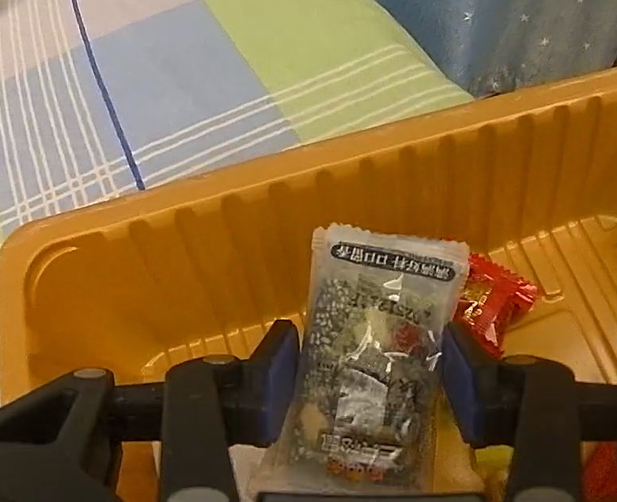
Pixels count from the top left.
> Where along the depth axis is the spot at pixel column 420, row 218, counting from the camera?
0.213 metres
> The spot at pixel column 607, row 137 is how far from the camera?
0.209 metres
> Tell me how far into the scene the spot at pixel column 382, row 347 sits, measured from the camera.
0.146 metres
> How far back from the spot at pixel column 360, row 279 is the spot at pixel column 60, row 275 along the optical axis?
0.031 metres
